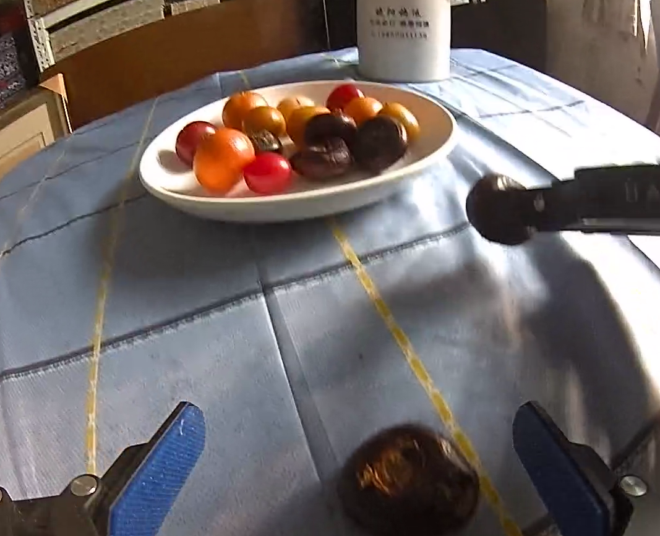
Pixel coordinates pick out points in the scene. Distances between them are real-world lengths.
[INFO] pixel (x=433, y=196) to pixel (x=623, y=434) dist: 19.5 cm
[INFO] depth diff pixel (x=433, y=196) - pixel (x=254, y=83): -28.9 cm
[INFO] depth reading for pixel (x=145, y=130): 45.3 cm
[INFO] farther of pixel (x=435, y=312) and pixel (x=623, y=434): pixel (x=435, y=312)
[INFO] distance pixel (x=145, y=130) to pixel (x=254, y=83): 19.1 cm
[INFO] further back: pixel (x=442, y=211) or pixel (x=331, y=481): pixel (x=442, y=211)
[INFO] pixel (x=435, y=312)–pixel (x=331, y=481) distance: 9.6 cm
